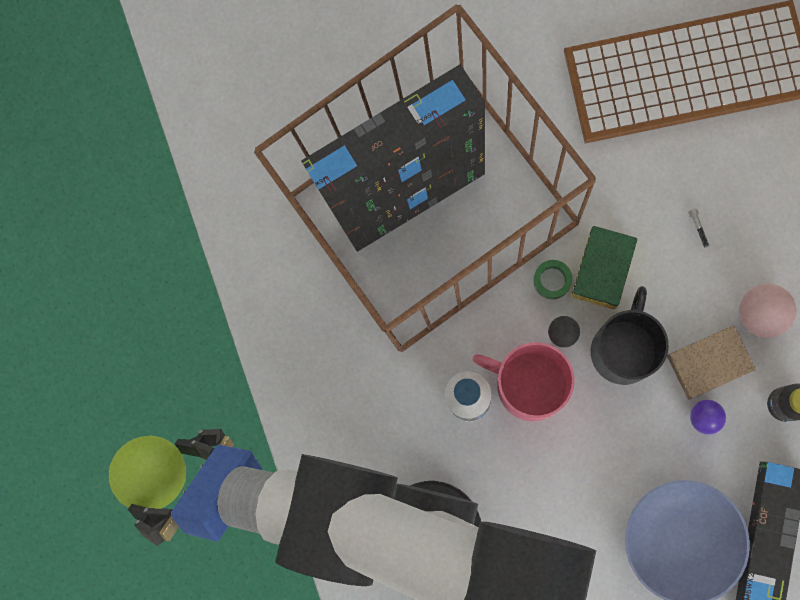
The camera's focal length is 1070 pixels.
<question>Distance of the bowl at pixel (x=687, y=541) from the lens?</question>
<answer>I'd estimate 1.30m.</answer>
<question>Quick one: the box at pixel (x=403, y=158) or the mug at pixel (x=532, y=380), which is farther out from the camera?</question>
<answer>I'd go with the mug.</answer>
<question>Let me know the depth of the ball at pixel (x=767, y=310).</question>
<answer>Looks like 1.28m.</answer>
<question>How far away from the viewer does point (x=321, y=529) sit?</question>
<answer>Looks like 0.98m.</answer>
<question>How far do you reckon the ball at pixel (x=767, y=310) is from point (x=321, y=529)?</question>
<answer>roughly 0.62m</answer>
